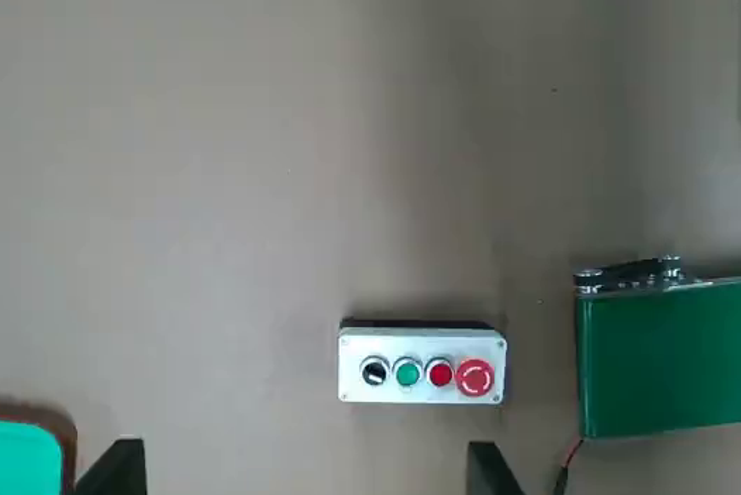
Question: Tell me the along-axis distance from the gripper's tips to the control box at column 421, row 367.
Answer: 38.8 centimetres

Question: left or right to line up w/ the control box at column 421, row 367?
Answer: right

